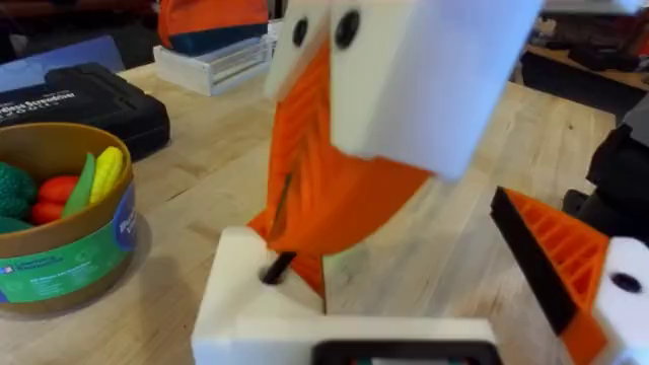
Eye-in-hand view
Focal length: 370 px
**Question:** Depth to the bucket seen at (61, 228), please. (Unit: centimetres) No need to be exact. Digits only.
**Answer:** 24

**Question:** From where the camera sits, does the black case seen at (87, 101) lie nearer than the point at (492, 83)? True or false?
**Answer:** false

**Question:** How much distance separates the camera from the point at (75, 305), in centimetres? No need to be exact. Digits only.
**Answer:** 29

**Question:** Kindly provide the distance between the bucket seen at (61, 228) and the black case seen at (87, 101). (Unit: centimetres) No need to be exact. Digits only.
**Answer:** 25

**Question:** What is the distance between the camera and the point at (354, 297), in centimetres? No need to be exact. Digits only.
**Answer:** 34

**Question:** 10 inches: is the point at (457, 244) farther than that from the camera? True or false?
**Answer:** true

